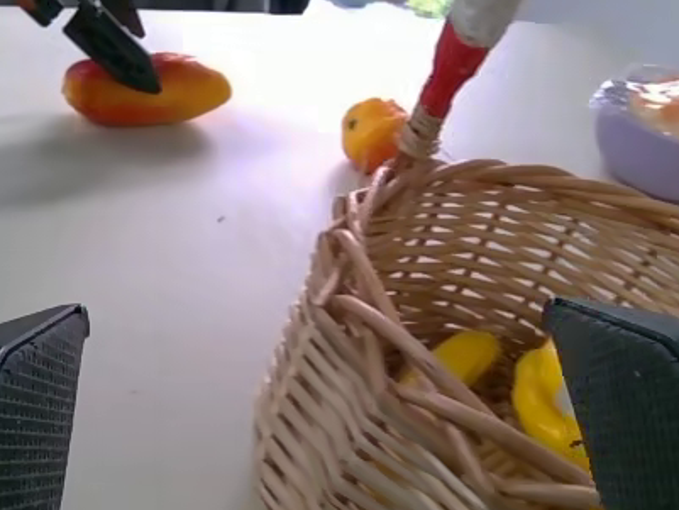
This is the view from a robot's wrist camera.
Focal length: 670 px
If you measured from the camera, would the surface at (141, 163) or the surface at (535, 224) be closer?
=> The surface at (535, 224) is nearer the lens.
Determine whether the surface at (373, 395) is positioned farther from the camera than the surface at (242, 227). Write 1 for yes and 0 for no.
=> 0
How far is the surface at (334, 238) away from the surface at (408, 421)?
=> Somewhere around 6.9 centimetres.
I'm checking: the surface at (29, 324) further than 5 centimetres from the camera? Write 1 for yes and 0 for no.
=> 1
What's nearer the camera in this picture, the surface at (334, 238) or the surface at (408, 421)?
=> Looks like the surface at (408, 421).
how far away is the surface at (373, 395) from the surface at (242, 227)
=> It comes to 24.1 centimetres.
